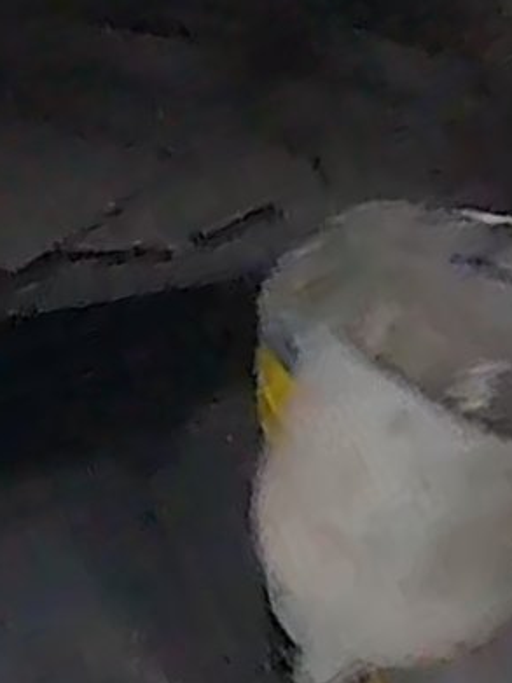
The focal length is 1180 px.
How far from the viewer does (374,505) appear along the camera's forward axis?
1.044 ft

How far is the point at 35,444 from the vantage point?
3.204ft

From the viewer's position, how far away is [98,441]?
99.1 cm

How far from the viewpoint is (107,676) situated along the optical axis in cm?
96.1

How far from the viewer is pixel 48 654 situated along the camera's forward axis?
95.2 cm

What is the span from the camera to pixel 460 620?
0.33 meters

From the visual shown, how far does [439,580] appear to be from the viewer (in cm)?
32.1

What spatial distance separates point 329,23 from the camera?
1120mm
